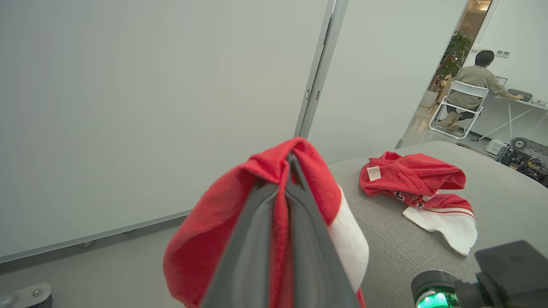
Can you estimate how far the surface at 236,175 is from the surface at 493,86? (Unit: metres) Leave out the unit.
3.69

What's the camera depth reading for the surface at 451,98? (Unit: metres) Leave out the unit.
2.80

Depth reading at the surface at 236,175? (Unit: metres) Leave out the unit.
0.09

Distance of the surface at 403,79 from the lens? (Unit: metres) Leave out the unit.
1.08

